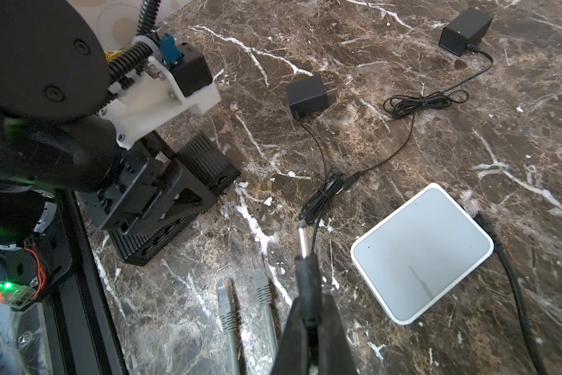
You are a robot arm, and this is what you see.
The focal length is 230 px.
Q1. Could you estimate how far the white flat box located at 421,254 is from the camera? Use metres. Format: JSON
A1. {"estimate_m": 0.195}

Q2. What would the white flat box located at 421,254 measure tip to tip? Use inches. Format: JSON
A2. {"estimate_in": 4.1}

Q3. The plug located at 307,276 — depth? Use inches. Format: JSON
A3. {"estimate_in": 2.9}

